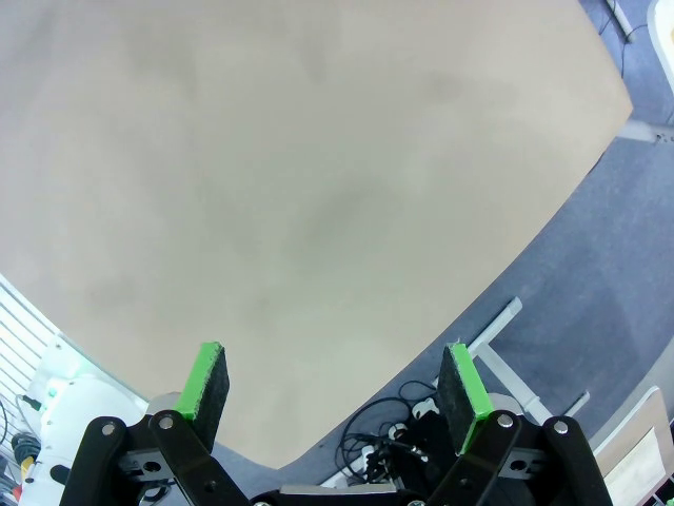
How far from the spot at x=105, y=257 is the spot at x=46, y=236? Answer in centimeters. The distance separating the spot at x=46, y=236 and the spot at x=105, y=257 is roughly 6.2 cm.
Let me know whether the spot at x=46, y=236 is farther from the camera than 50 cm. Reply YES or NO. NO.
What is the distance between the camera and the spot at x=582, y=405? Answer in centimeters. The estimated depth of the spot at x=582, y=405 from the camera is 184.3 cm.
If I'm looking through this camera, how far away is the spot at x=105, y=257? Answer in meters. Along the camera's viewing axis, the spot at x=105, y=257 is 0.281 m out.
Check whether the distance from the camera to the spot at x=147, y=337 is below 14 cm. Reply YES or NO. NO.
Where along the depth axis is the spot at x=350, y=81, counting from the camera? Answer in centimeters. Measured from the camera, the spot at x=350, y=81 is 27.5 cm away.
